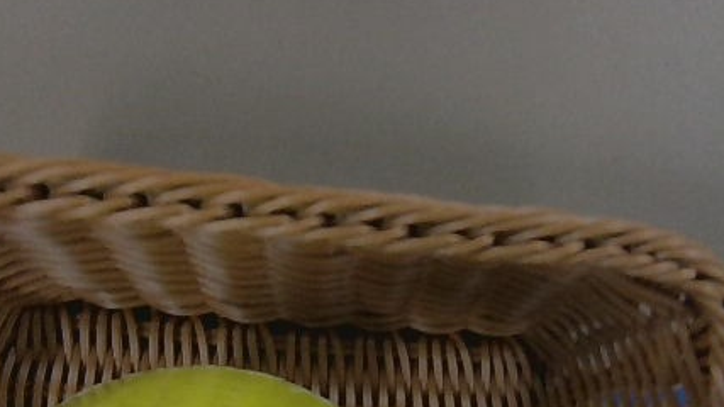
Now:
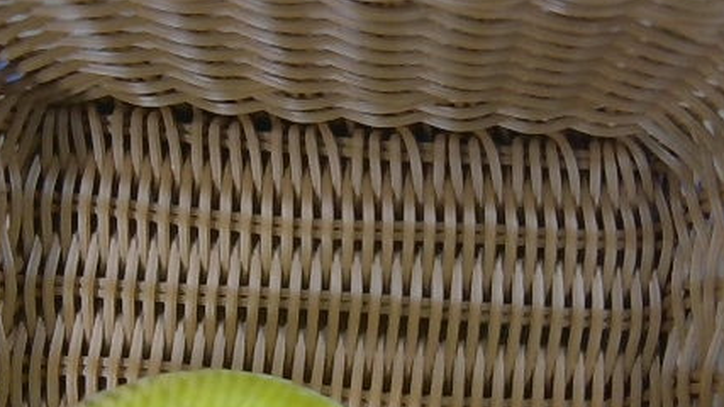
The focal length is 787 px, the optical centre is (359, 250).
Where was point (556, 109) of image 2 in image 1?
[453, 318]
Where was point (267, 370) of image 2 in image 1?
out of view
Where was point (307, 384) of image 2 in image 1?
out of view
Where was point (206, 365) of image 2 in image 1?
out of view
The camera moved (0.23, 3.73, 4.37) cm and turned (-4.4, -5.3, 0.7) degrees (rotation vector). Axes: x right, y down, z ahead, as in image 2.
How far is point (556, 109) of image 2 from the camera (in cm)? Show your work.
Same point in image 1: (453, 318)
Lens distortion: small
Corrected for the turn = (453, 318) rotated by (4.4, 5.3, -0.7) degrees = (528, 256)
Parallax in y = 256 - 109 = 147 px
Pixels from centre = 256 - 250 = 6 px
Depth = (focal length · move down - pixels from centre · move ahead) / parallax = (787 · 3.73 - 6 · 4.37) / 147 = (2935.51 - 26.22) / 147 = 2909.29 / 147 = 19.8 cm
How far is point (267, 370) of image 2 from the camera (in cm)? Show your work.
Same point in image 1: out of view, so can't triangulate
Depth by eye ≈ 21.0 cm
